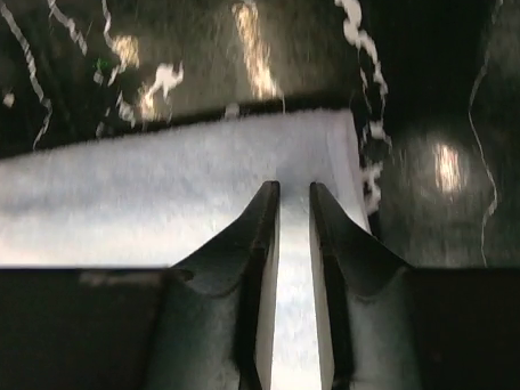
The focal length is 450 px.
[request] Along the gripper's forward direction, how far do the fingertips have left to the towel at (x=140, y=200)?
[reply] Close to 1.5 cm.
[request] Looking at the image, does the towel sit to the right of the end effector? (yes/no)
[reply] no
